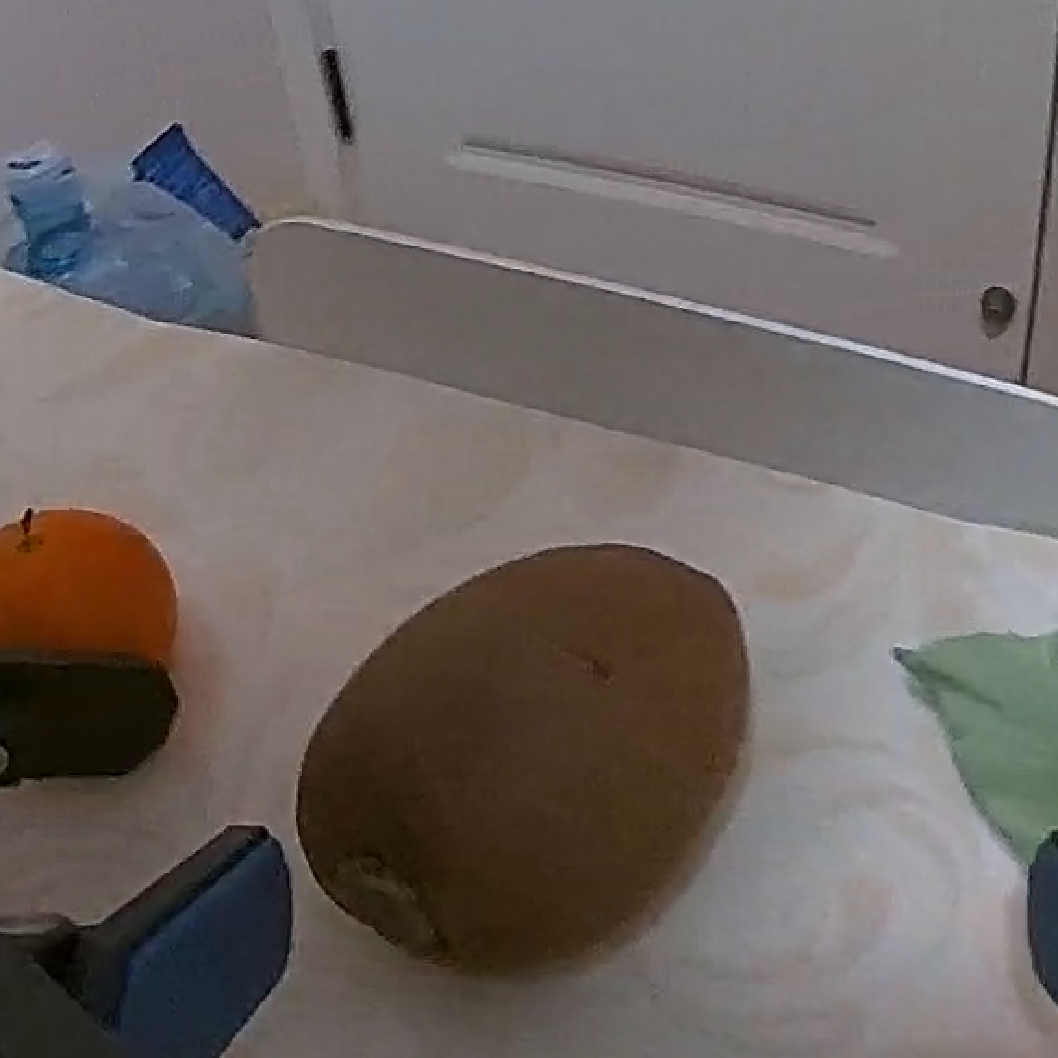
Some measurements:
Q1. Range to the kiwi at <523, 768>?
A1. 0.16 m

Q2. Looking at the kiwi at <523, 768>, how wide is it?
A2. 0.05 m

Q3. What's the z-distance of the tangerine at <60, 582> from the camera?
A3. 0.19 m

